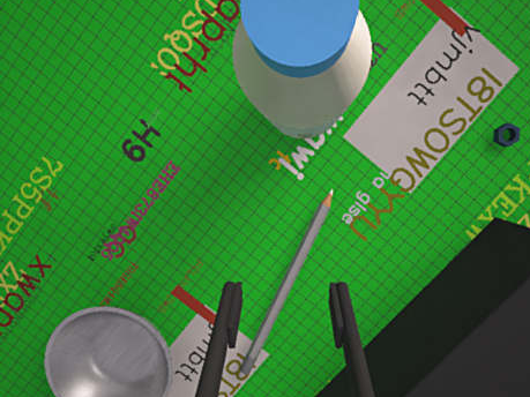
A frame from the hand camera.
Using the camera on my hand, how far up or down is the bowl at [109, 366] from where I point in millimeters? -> down by 120
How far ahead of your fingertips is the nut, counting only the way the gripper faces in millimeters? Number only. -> 105
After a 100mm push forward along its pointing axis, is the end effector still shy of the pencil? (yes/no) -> No
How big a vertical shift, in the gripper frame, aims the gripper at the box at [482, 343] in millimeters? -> down by 45
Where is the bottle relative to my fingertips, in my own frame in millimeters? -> right by 5, up by 90 and back by 15
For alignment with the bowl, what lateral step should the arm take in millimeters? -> left by 129
